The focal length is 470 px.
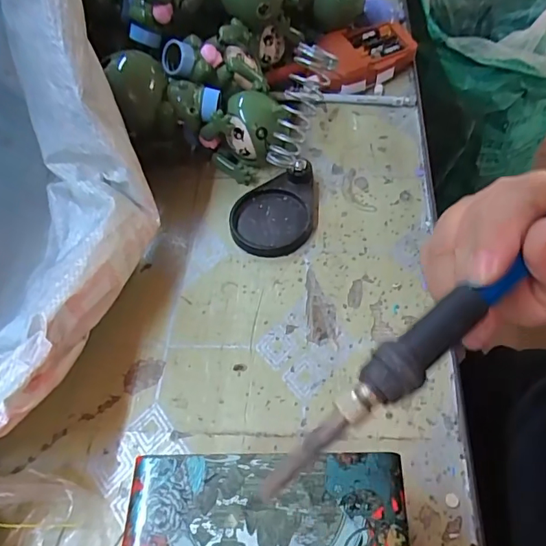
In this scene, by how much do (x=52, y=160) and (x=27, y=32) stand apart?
0.079 m

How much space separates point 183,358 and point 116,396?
50 mm

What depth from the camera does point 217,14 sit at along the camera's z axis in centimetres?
45.8

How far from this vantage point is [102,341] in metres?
0.352

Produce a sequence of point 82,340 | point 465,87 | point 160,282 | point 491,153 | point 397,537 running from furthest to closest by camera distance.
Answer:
1. point 491,153
2. point 465,87
3. point 160,282
4. point 82,340
5. point 397,537

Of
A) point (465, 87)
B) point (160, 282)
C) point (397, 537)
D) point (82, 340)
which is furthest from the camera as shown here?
point (465, 87)

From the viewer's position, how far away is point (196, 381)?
0.328 meters

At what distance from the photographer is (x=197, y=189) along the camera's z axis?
432mm

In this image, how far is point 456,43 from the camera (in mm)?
662

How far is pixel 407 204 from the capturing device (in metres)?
0.397

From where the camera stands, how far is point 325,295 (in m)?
0.356

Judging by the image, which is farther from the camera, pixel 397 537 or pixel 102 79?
pixel 102 79

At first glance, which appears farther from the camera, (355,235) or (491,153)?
(491,153)

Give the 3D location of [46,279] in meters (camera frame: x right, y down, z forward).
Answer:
(-0.138, 0.005, 0.306)

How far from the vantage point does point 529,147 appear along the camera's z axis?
0.868 metres

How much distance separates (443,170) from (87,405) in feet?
2.431

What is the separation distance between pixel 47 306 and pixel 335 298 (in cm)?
19.0

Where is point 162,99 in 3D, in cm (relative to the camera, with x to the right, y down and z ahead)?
(-8.5, -13.5, 39.1)

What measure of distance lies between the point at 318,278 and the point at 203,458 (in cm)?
18.8

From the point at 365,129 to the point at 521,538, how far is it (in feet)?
1.185

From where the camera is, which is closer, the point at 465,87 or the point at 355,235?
the point at 355,235

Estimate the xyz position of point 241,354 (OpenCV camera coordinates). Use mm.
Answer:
(-21, 59, 335)

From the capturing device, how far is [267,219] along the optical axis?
15.69 inches
